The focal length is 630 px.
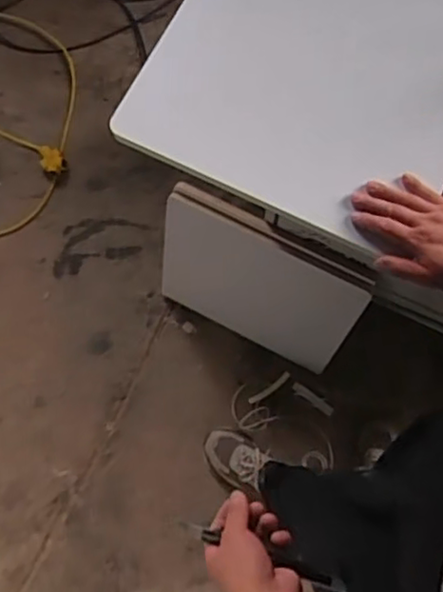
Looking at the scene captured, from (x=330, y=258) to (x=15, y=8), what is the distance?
133.4 cm

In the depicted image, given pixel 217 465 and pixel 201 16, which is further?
pixel 217 465

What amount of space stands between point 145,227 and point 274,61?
871 mm

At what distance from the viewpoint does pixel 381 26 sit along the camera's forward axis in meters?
0.884

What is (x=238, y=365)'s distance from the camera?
1.597 m

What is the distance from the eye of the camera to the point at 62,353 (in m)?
1.593

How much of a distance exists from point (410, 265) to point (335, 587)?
35.7cm

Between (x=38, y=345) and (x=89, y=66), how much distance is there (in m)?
0.832

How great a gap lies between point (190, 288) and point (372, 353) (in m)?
0.465

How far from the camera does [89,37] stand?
184.0 cm

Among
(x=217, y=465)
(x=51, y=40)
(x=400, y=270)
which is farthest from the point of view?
(x=51, y=40)

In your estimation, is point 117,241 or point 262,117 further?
point 117,241

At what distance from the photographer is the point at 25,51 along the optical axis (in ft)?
6.001

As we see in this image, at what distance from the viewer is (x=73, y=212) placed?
1.691 metres

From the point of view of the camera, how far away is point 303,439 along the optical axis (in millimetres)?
1490

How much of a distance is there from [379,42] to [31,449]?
3.947 ft

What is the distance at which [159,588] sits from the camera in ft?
4.873

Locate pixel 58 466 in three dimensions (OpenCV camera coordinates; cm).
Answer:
(-38.8, 40.1, 155.7)

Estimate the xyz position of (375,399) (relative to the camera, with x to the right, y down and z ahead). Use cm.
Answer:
(35.8, 23.7, 151.7)

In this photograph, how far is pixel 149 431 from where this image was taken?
1.545 meters

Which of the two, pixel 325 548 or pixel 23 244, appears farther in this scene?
pixel 23 244

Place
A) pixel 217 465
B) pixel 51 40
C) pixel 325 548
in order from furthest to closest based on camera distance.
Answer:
pixel 51 40 > pixel 217 465 > pixel 325 548

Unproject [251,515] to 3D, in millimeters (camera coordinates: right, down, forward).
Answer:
(31, 229, 699)
